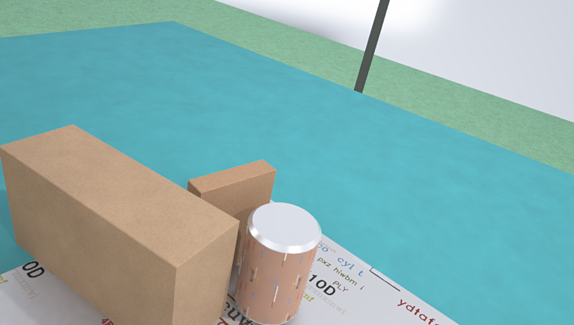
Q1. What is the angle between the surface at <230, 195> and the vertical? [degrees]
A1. 0

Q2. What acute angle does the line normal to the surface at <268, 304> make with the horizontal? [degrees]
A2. 0

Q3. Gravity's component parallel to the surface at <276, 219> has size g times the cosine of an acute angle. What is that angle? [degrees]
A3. 90

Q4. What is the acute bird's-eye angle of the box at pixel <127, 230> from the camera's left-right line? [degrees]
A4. 32

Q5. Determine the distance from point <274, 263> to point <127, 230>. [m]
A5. 0.133

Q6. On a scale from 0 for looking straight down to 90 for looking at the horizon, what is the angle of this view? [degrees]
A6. 60

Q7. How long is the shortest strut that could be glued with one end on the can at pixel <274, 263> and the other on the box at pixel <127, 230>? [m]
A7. 0.015

